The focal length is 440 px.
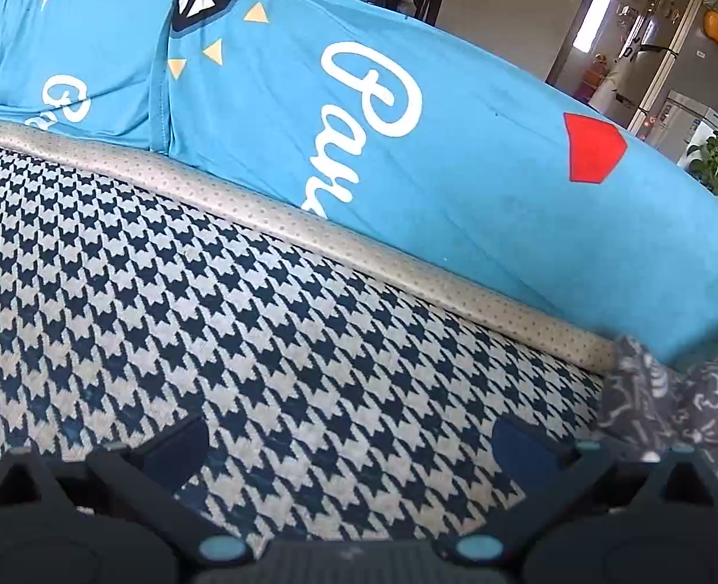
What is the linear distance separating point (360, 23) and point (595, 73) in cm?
423.5

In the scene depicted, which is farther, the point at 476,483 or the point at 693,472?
the point at 476,483

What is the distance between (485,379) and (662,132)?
191.6 centimetres

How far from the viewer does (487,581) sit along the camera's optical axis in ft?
0.17

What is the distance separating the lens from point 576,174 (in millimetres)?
291

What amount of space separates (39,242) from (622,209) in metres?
0.43

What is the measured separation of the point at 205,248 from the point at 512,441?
23.6 centimetres

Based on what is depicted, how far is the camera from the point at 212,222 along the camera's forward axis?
0.31 meters

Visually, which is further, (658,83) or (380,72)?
(658,83)

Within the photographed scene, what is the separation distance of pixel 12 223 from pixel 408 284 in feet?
1.00

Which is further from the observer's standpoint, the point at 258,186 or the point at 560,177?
the point at 258,186

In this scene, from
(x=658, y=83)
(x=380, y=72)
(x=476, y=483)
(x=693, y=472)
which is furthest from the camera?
(x=658, y=83)

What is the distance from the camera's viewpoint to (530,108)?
28.3 centimetres

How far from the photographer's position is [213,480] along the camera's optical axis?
18.2 centimetres

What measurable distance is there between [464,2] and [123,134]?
3.94m

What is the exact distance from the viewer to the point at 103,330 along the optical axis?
0.22 m

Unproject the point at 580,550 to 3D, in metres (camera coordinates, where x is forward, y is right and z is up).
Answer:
(0.054, 0.036, -0.041)

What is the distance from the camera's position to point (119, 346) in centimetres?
21.4

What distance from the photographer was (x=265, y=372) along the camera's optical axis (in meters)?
0.23

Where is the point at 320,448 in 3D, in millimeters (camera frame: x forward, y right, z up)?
(208, -19, -78)

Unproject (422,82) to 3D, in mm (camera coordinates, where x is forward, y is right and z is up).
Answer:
(285, 46, 151)

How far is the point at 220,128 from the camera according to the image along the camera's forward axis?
12.32 inches

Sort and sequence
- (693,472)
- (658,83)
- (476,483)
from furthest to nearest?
(658,83)
(476,483)
(693,472)
